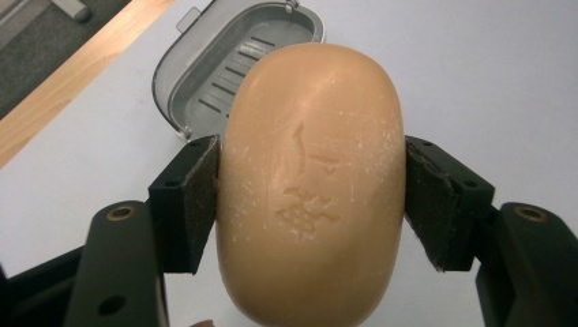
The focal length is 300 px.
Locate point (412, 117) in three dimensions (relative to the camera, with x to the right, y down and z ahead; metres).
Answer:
(0.098, -0.037, 0.235)

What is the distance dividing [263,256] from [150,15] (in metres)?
0.319

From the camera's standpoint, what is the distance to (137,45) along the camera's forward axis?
10.89 inches

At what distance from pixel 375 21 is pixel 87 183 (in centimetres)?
28.2

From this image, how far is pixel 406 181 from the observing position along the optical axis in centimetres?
9.9

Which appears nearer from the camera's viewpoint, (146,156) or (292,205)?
(292,205)

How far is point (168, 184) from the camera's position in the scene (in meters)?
0.076

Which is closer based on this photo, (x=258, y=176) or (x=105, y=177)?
(x=258, y=176)

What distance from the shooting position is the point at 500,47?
245mm

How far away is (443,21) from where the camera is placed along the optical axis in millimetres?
256

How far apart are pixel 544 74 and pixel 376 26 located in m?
0.139

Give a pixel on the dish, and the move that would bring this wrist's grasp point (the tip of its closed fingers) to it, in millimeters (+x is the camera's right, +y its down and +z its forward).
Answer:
(211,75), offset (-61, -60, 109)

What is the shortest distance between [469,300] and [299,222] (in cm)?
18.4

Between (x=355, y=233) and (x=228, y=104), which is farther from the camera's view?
(x=228, y=104)

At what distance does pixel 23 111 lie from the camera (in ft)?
0.962

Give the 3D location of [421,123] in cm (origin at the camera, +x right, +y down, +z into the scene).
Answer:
(10.5, -3.2, 23.3)

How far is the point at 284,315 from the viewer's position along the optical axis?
0.081 metres

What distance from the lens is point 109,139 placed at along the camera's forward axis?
251 millimetres
